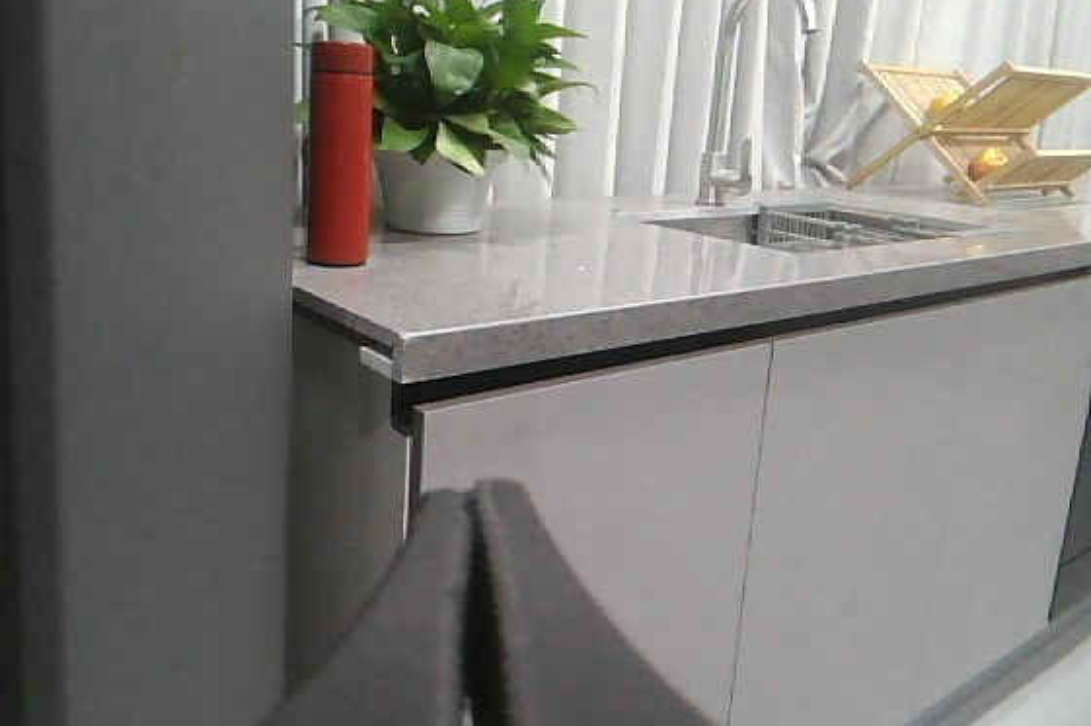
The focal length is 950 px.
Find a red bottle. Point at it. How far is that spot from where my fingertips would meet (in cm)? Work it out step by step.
Where the fingertips would meet: at (480, 544), depth ~ 11.7 cm
Red bottle: at (339, 160), depth ~ 102.0 cm
Ahead = object depth - fingertip depth = 102.0 - 11.7 = 90.3 cm
Right of the fingertips ~ -14.6 cm
Down from the fingertips ~ -16.6 cm
Straight-line distance = sqrt(ahead**2 + right**2 + down**2) = sqrt(90.3**2 + (-14.6)**2 + (-16.6)**2) = 93.0 cm
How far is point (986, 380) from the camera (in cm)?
147.1
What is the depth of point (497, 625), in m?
0.084
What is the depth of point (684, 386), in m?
1.022
